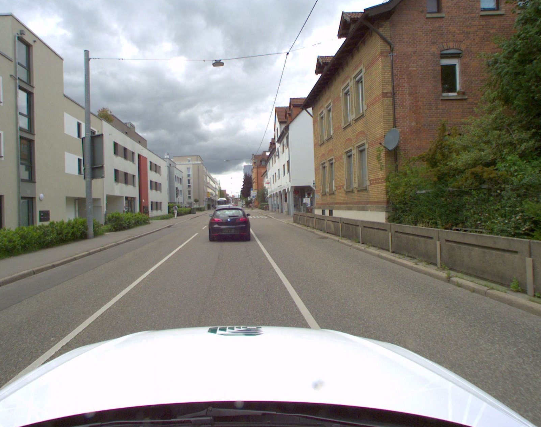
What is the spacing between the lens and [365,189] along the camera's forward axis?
15564mm

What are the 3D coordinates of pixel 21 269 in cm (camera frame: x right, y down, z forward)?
(-626, 138, 758)

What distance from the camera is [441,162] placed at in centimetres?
1073

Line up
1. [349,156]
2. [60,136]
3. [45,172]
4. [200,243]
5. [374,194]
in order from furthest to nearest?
1. [60,136]
2. [45,172]
3. [349,156]
4. [374,194]
5. [200,243]

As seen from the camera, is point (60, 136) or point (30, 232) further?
point (60, 136)

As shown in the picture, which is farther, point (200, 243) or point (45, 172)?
point (45, 172)

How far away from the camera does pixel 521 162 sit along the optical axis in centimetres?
825

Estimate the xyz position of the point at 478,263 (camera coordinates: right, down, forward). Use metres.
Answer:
(3.61, 0.86, 6.35)

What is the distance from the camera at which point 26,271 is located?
24.2ft

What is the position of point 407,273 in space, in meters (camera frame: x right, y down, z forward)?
(2.83, 1.23, 7.43)

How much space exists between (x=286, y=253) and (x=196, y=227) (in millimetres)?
13381

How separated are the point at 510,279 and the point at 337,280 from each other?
8.63ft

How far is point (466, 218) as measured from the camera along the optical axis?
9412 millimetres

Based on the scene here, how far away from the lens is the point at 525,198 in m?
7.46

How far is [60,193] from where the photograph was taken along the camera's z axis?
21.0m

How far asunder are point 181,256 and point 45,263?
12.2 ft

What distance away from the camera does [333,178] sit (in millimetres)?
20037

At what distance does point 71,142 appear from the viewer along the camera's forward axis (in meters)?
22.7

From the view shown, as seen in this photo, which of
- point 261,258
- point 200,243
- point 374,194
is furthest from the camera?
point 374,194

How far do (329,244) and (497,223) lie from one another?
5352mm

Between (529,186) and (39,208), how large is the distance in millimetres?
22525

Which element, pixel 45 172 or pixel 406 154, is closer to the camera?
pixel 406 154

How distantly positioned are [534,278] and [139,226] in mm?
22609
